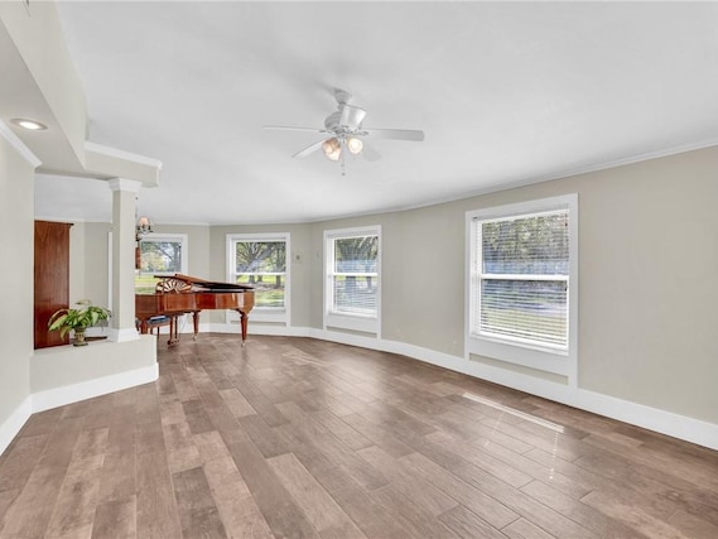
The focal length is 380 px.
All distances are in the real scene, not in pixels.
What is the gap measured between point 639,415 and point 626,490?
3.80 feet

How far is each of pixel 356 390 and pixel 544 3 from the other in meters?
3.47

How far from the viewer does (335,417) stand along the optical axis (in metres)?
3.27

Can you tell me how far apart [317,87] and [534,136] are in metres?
1.66

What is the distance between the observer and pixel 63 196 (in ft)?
18.2

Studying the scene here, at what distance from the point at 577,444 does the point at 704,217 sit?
192 centimetres

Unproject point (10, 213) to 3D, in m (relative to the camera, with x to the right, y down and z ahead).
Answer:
(-2.49, -0.40, 2.82)

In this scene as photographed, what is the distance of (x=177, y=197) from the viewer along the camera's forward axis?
5.62m

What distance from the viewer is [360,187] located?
4.73 metres

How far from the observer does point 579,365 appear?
346 centimetres

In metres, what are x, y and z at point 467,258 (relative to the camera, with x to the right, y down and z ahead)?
(1.32, -0.14, 4.57)

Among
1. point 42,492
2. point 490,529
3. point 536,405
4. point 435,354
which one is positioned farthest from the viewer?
point 435,354

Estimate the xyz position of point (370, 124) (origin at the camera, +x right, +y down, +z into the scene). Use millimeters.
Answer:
(92, -1143, 2995)

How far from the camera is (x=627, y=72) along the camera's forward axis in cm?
204

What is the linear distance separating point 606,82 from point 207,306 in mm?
5155

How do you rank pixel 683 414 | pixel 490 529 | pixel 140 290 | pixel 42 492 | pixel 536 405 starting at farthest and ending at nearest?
pixel 140 290 → pixel 536 405 → pixel 683 414 → pixel 42 492 → pixel 490 529

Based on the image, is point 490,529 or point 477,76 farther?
point 477,76

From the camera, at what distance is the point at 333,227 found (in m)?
6.63

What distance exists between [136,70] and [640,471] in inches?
164

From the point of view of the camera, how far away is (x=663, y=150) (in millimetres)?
2897

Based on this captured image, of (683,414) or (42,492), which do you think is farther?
(683,414)

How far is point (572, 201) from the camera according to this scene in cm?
352

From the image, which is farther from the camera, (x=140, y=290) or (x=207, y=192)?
(x=140, y=290)
